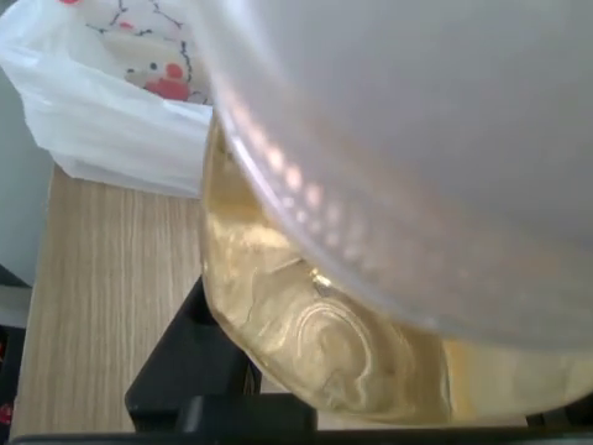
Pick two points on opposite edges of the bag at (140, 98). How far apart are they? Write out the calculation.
Actual size ≈ 16.7 cm
Edges: (21, 98), (208, 98)
Apparent size = 208 - 21 = 187 px
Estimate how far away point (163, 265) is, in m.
0.308
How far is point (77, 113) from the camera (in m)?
0.285
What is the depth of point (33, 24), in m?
0.299
